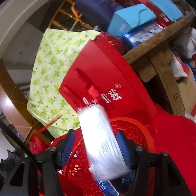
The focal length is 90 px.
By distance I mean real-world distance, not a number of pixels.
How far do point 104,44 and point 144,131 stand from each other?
223 mm

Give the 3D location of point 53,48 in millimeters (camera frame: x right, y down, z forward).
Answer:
(-536, -621, 922)

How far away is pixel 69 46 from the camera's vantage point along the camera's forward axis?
2.237 feet

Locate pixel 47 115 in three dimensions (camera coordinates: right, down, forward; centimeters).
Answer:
(-71.5, 24.1, 115.5)

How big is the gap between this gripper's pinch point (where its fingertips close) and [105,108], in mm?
203

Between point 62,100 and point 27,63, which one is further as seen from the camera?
point 27,63

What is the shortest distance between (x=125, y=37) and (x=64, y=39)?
2.511ft

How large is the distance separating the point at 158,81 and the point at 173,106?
0.567 feet

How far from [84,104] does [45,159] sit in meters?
0.339

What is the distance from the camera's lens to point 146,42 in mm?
293

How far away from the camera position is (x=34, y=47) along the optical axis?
7.501 feet

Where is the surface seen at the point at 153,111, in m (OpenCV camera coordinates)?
(0.189, 0.042, 0.271)

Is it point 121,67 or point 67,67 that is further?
point 67,67

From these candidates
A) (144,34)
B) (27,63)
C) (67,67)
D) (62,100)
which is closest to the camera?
(144,34)

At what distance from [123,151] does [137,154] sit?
0.072 ft

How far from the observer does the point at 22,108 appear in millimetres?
1108

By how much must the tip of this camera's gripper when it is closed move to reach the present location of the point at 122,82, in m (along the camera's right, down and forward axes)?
(0.064, -0.087, 0.099)

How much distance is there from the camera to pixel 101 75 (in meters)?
0.247

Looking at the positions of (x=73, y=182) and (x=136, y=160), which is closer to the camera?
(x=136, y=160)

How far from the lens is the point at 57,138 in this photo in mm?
876

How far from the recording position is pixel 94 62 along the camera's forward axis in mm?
228

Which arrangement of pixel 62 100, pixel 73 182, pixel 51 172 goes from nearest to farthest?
pixel 51 172, pixel 73 182, pixel 62 100

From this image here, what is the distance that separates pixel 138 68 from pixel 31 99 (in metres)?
1.493

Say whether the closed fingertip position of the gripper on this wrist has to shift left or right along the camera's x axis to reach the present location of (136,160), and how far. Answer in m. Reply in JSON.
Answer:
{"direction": "right", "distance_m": 0.038}

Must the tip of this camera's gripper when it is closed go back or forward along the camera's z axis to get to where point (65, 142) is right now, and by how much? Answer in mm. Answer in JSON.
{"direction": "back", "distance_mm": 41}

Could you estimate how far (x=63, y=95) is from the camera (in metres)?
0.459

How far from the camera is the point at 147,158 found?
59 mm
